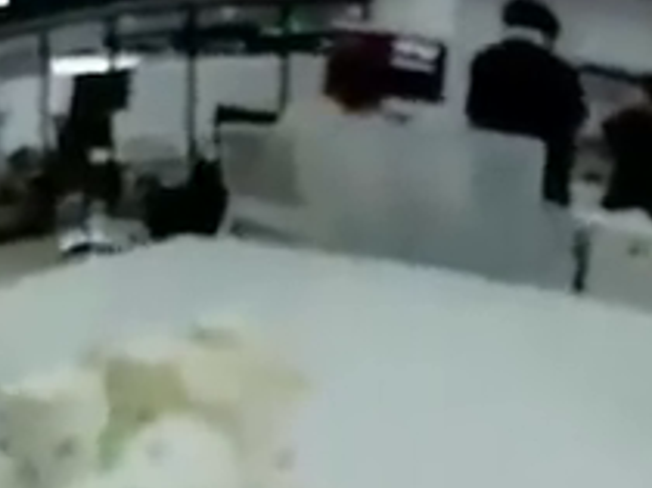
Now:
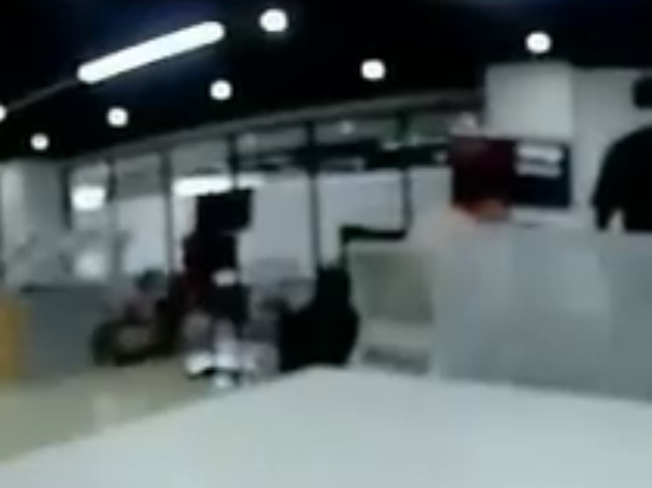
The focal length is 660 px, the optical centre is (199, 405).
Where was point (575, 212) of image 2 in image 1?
[445, 107]
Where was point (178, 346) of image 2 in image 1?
[51, 224]
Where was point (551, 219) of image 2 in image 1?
[421, 111]
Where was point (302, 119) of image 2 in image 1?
[184, 3]
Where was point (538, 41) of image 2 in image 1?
out of view
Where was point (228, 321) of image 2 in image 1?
[101, 200]
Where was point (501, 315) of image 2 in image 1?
[354, 196]
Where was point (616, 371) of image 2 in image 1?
[456, 250]
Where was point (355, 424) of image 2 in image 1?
[217, 282]
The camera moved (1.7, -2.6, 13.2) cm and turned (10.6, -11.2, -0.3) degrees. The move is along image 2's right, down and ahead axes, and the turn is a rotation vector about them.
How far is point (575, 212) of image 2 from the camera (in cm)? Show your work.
Match in image 1: (445, 107)
Lens distortion: too large to triangulate
Estimated depth ≈ 260.8 cm
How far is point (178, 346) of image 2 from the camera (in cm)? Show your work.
Match in image 1: (51, 224)
Lens distortion: too large to triangulate
Estimated depth ≈ 575.4 cm
